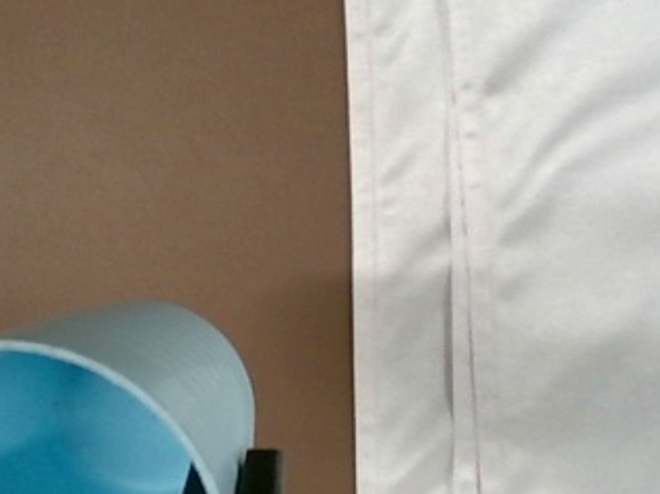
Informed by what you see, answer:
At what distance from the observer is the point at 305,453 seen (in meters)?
0.370

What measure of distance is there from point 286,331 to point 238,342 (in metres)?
0.022

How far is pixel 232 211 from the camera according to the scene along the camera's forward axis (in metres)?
0.364

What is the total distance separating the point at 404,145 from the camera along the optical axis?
359mm

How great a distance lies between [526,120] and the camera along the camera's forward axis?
1.166 ft

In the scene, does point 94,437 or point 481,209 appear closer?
point 94,437

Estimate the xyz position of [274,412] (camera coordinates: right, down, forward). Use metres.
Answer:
(-0.026, 0.075, 0.370)

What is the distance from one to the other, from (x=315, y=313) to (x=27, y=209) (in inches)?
5.60

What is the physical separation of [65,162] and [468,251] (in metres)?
0.188

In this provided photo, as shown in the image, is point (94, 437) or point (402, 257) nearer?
point (94, 437)

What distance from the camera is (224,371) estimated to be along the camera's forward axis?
0.612 feet

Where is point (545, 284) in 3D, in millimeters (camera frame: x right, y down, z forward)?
(95, 16, 361)

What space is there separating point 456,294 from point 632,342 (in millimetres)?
80

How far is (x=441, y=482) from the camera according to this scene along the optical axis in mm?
368

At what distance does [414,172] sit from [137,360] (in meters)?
0.232

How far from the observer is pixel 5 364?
7.43 inches

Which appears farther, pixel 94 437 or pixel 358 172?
pixel 358 172

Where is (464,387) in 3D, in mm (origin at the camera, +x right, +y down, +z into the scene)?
(59, 62, 363)

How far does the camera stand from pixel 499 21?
353 millimetres

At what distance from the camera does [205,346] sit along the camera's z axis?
0.191m

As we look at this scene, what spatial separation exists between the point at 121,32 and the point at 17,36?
4.9cm
